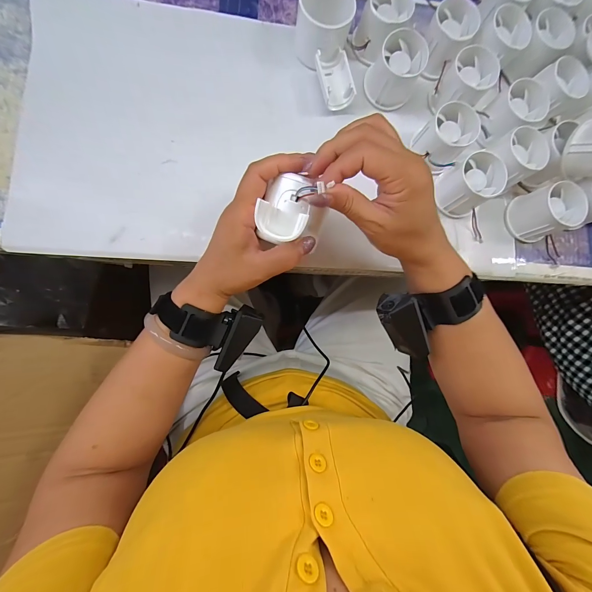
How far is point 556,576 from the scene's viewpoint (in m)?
0.161

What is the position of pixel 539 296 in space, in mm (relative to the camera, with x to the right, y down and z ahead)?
(545, 1, 638)

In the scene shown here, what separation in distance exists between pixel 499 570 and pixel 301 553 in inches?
4.23

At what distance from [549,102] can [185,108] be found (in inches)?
15.89

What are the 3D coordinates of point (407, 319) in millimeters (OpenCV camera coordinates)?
(99, 21, 253)

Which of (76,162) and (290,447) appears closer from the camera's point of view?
(290,447)

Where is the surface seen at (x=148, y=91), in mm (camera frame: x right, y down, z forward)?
(-163, -225, 313)

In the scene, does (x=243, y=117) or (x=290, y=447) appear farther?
(x=243, y=117)

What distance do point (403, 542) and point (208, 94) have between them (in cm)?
43.8

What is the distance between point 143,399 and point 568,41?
0.601 meters

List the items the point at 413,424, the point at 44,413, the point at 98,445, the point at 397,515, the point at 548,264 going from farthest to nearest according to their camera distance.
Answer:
1. the point at 413,424
2. the point at 548,264
3. the point at 44,413
4. the point at 98,445
5. the point at 397,515

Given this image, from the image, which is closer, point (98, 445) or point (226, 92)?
point (98, 445)

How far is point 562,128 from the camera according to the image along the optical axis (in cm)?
32.5

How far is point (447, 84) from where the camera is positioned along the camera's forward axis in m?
0.323

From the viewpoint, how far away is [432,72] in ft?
1.138

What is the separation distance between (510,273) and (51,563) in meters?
0.484

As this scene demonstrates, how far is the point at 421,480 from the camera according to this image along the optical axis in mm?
199

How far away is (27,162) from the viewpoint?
0.284 m

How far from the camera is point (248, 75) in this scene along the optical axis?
0.331 meters

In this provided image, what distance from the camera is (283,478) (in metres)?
0.197

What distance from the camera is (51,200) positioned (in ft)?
0.930

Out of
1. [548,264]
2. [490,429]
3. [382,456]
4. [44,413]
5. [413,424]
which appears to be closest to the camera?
[382,456]

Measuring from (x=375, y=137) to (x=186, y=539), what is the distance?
27.9 centimetres
